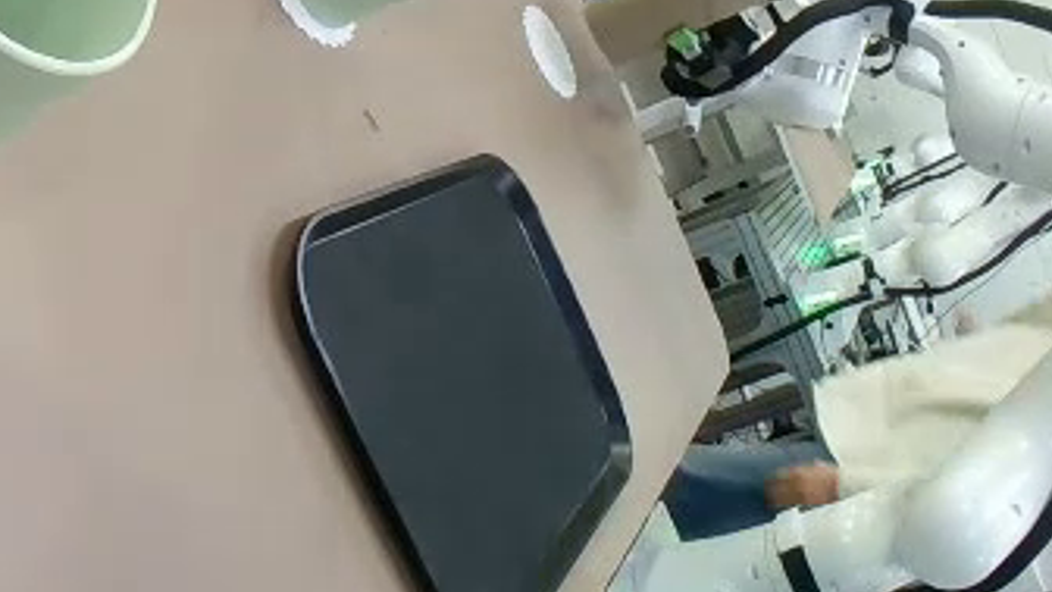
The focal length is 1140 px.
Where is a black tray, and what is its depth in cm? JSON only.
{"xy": [433, 299], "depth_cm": 67.9}
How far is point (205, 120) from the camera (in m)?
0.527
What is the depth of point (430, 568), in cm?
56.4
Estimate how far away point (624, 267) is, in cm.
102.3
